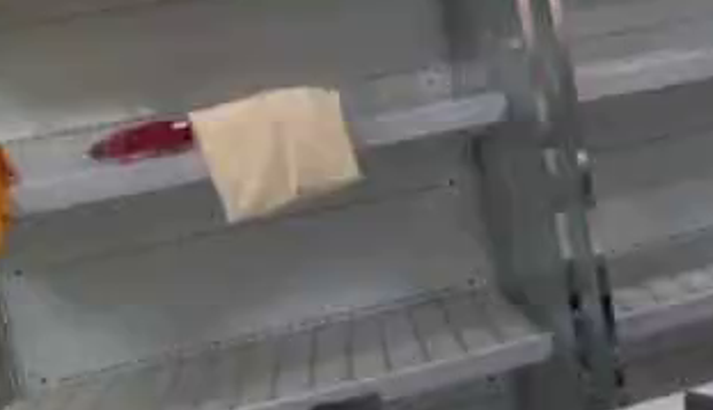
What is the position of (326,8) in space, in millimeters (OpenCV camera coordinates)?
(-49, -368, 1455)

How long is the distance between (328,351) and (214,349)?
0.26 metres

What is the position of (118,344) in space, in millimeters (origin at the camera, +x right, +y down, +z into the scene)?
(-415, 250, 1431)

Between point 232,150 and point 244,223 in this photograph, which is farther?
point 244,223

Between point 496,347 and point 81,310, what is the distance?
0.76 m

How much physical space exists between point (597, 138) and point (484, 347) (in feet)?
1.83

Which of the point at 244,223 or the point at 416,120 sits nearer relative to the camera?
the point at 416,120

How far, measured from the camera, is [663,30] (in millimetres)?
1461

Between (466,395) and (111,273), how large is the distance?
678 mm

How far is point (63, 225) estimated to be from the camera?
141.4 cm

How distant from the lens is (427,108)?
1.08 m

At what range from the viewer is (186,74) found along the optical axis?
145.5 cm

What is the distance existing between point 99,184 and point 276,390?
377 millimetres

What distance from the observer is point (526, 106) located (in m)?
1.01

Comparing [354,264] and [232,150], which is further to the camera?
[354,264]

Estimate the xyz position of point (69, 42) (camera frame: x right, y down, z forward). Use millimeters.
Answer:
(-494, -286, 1443)

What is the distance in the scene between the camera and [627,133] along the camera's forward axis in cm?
144.3

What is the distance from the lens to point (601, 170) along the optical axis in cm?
144.7

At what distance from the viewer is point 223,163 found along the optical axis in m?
1.05

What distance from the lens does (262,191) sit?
41.41 inches

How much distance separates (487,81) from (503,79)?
9.1 cm
